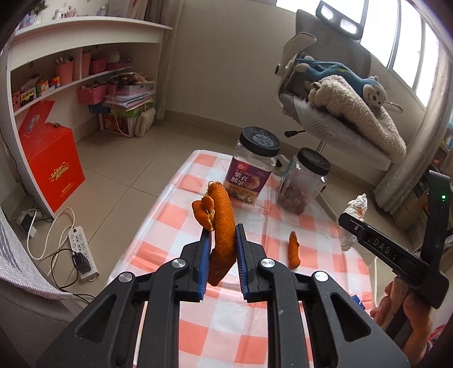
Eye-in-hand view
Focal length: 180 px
The power strip seen at (78, 238) lies at roughly 449 millimeters from the camera.
The physical width of the purple label seen at (246, 179) comes out to 90 millimeters.
From the lens, the purple label seen at (246, 179) is about 399 millimeters away.
